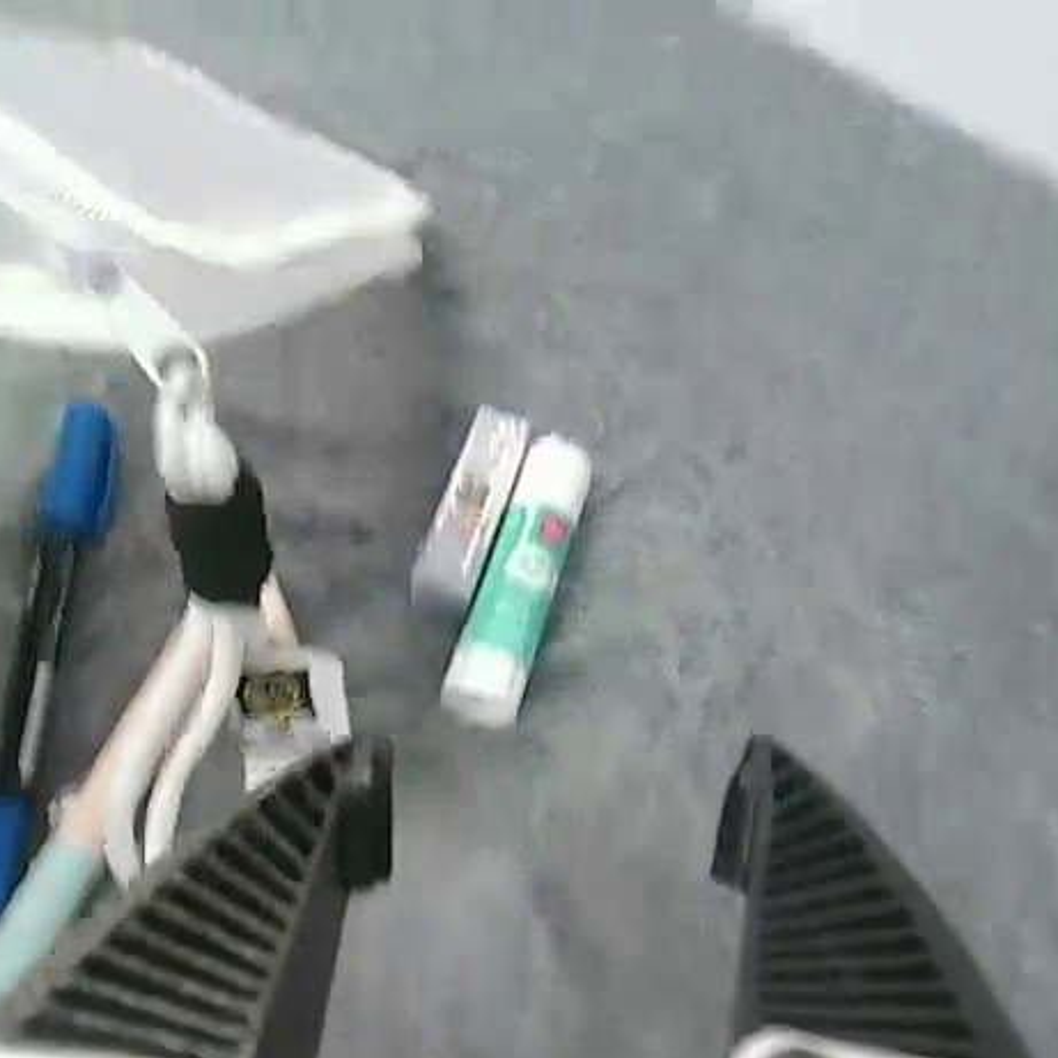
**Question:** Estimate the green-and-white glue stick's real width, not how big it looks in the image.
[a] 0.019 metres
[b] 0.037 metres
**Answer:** [a] 0.019 metres

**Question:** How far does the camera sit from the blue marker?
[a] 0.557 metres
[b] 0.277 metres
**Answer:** [b] 0.277 metres

